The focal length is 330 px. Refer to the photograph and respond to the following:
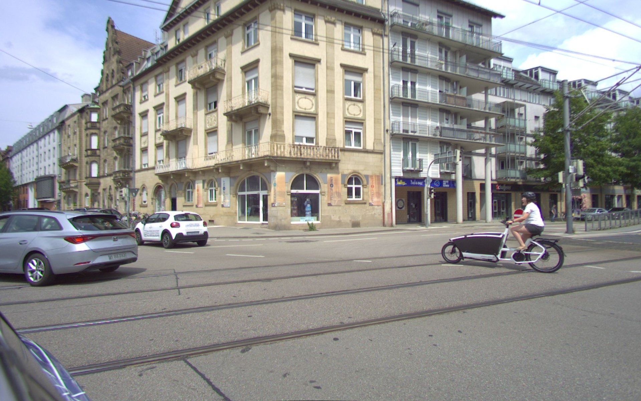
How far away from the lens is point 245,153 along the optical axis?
2247 cm

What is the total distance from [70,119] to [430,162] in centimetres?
5406

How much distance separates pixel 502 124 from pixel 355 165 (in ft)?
72.4

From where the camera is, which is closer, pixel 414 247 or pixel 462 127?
pixel 414 247

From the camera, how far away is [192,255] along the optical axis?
10.7m

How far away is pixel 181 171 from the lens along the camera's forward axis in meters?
28.2

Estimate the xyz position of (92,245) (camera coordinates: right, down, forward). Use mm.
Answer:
(-4033, 803, 6038)

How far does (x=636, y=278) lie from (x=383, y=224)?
1880 cm

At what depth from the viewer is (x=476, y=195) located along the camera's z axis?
116 feet

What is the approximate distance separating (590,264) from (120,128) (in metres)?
44.3

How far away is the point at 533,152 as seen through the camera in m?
39.9

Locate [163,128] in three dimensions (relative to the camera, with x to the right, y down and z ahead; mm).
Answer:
(-14144, -6407, 30868)

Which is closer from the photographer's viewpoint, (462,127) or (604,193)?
(462,127)

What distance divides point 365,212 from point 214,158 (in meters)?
12.2

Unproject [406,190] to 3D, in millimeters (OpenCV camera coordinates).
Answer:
(8562, -815, 31483)

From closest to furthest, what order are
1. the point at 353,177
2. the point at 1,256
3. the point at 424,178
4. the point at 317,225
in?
the point at 1,256
the point at 317,225
the point at 353,177
the point at 424,178

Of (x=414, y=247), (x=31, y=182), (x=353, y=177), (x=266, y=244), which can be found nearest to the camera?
(x=414, y=247)

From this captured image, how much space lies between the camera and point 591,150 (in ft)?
104

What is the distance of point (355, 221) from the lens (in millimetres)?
24243

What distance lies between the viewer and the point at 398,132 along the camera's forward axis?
2561 cm

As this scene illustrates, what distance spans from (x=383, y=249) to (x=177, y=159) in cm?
2520

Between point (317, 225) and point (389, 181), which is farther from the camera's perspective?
point (389, 181)

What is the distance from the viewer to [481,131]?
97.5 feet
